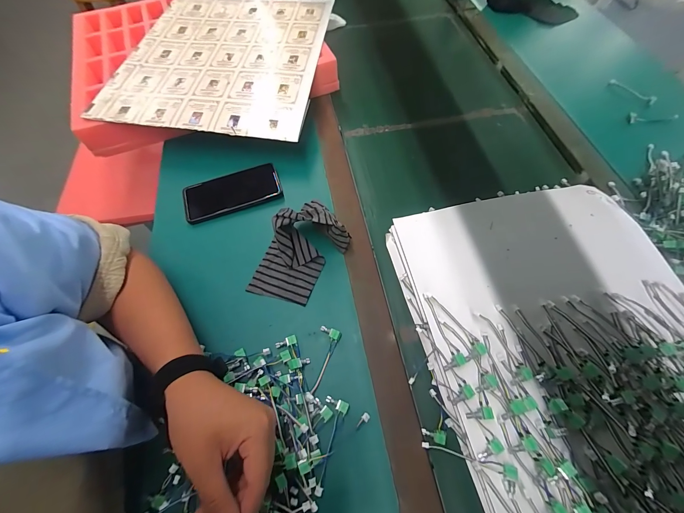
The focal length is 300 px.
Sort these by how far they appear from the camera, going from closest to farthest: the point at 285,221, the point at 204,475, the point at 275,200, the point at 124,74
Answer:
the point at 204,475 < the point at 285,221 < the point at 275,200 < the point at 124,74

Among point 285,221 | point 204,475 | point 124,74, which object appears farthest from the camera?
point 124,74

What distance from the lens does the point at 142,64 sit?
1.994 ft

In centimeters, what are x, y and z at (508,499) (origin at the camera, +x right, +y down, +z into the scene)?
(17.1, 24.9, 30.8)

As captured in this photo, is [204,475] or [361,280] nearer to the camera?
[204,475]

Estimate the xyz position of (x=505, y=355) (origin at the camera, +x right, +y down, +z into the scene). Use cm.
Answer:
(19.7, 12.0, 36.4)

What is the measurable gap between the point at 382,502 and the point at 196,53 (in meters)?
0.826

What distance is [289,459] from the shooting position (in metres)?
0.326

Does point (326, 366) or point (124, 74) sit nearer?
point (326, 366)

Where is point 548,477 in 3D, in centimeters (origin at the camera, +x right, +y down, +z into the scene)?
(20.9, 22.3, 30.3)

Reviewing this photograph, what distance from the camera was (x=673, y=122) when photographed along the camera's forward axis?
620 mm

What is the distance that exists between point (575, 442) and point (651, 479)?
2.74 inches

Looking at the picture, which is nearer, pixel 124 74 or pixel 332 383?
pixel 332 383

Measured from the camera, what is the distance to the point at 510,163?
22.49 inches

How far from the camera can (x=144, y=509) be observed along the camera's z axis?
0.319 metres

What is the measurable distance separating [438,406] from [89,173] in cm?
106.9

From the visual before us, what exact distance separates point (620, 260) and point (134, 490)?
26.45 inches

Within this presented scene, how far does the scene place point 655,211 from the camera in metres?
0.487

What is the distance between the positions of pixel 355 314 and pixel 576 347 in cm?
27.1

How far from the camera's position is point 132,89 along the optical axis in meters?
0.583

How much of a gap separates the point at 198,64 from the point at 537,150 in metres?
0.703

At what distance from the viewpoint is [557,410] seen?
322 millimetres

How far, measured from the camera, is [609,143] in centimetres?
67.2
